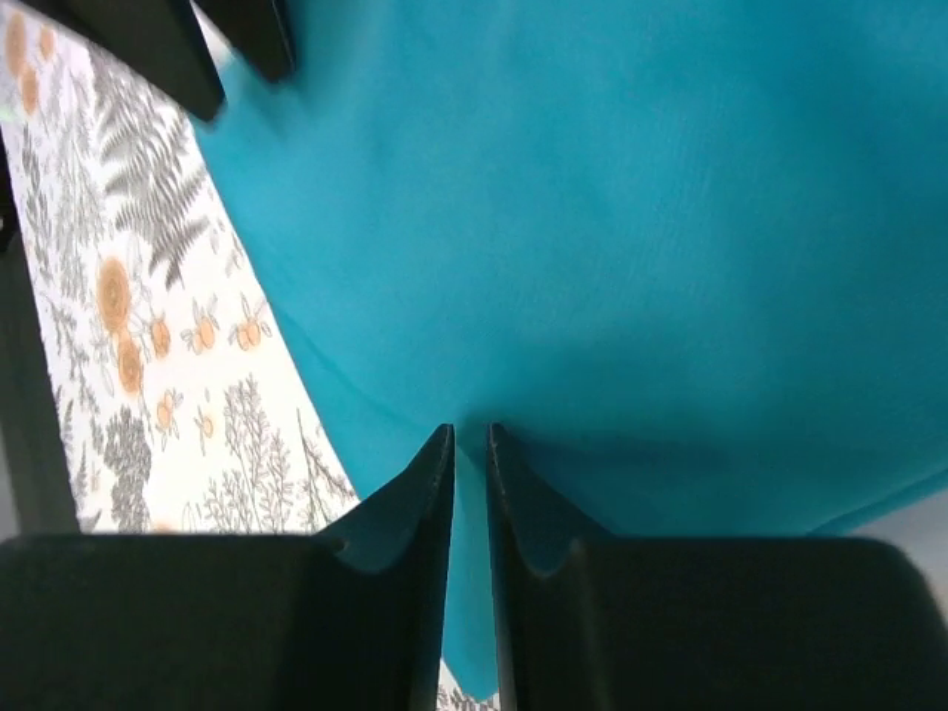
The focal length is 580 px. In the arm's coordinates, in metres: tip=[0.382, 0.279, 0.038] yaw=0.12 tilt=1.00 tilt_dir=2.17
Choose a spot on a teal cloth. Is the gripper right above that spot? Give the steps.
Teal cloth: at (637, 233)
Spot straight below the gripper: (484, 433)
Gap right in the image ~ 0.043 m
Gap up in the image ~ 0.048 m
Image right, in the arm's axes = (cos(yaw), sin(yaw)) = (cos(0.12), sin(0.12)) = (0.993, 0.120)
Image up, in the arm's axes = (-sin(yaw), cos(yaw)) = (-0.120, 0.993)
Move = gap right * image right + gap up * image up = 0.043 * (0.993, 0.120) + 0.048 * (-0.120, 0.993) = (0.037, 0.053) m
New position = tip + move = (0.382, 0.279) + (0.037, 0.053) = (0.419, 0.332) m
Distance to move = sqrt(0.037**2 + 0.053**2) = 0.065 m
Lined up (within 0.02 m)? 0.065 >= 0.02, so no
